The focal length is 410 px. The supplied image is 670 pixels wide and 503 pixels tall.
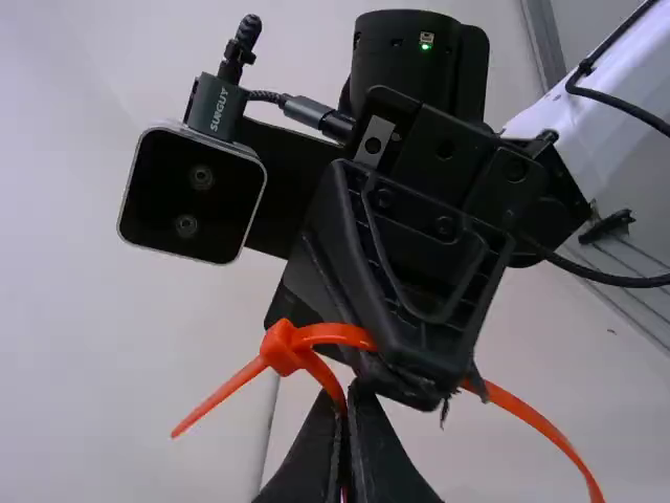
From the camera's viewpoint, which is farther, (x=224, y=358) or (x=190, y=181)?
(x=224, y=358)

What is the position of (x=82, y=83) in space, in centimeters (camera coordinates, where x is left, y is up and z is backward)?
(49.6, 32.6, -76.6)

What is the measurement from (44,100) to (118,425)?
0.53 metres

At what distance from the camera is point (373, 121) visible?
0.14 m

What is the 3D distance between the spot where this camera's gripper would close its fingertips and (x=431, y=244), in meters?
0.05

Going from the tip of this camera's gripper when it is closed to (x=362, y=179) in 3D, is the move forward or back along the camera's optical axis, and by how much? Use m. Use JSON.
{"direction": "forward", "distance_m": 0.033}

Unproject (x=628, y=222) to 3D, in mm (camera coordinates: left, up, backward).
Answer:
(-575, 66, -819)

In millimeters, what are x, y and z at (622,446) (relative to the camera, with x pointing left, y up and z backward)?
(-343, -236, -498)

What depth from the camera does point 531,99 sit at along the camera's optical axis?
0.83 m

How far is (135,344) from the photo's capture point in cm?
61.6

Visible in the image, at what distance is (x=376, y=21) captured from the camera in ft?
0.66

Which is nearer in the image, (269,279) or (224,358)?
(224,358)

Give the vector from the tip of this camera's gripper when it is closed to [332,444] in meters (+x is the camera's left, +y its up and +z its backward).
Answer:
(0.002, 0.004, 0.029)

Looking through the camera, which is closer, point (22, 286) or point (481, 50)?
point (481, 50)

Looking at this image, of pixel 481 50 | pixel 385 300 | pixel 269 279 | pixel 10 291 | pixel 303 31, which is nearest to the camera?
pixel 385 300

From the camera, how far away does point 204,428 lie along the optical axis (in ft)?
2.19

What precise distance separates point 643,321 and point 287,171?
26.95 inches

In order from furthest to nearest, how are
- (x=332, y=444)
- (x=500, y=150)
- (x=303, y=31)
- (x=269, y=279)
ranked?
(x=269, y=279)
(x=303, y=31)
(x=500, y=150)
(x=332, y=444)

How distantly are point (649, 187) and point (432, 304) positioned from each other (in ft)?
3.20

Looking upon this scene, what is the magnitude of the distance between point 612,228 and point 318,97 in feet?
2.14

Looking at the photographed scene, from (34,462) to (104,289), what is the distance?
0.828 feet

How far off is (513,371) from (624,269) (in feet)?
0.91

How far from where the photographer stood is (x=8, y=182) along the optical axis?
537 millimetres

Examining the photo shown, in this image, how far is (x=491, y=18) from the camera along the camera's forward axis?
78.2 cm

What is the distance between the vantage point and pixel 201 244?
0.15 meters

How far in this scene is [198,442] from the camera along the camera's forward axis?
0.64 m

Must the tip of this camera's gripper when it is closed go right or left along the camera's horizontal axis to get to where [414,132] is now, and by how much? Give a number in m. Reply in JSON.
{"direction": "right", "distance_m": 0.024}
